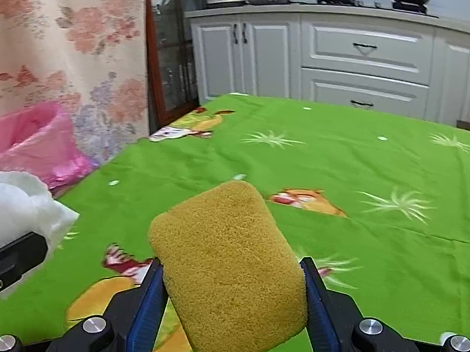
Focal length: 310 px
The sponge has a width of 46 mm.
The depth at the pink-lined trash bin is 286 mm.
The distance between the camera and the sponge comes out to 106 mm.
